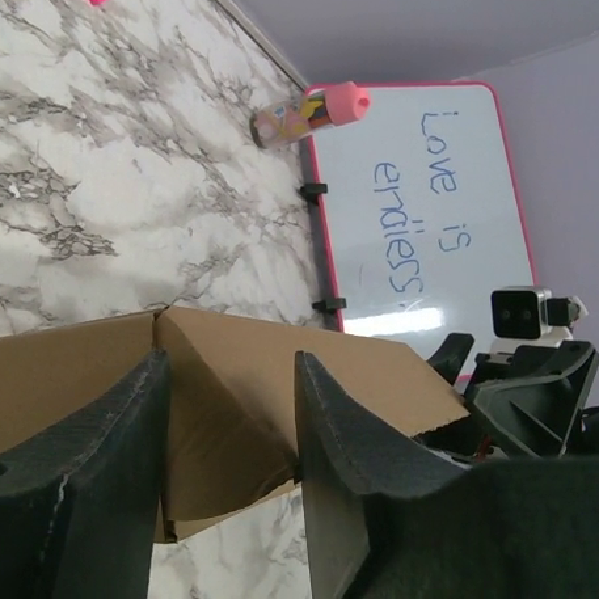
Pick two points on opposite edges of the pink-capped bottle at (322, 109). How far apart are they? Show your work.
Actual size: about 13.7 cm
Edges: (251, 134), (369, 93)
Apparent size = sqrt((369 - 251)^2 + (134 - 93)^2) = 125 px
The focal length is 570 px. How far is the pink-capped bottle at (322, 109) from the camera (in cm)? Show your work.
Depth = focal length * actual size / apparent size = 570 * 13.7 / 125 = 62.5 cm
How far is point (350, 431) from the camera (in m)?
0.090
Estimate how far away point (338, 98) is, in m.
0.603
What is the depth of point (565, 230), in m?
0.811
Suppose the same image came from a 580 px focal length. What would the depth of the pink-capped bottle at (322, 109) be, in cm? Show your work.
Depth = focal length * actual size / apparent size = 580 * 13.7 / 125 = 63.6 cm
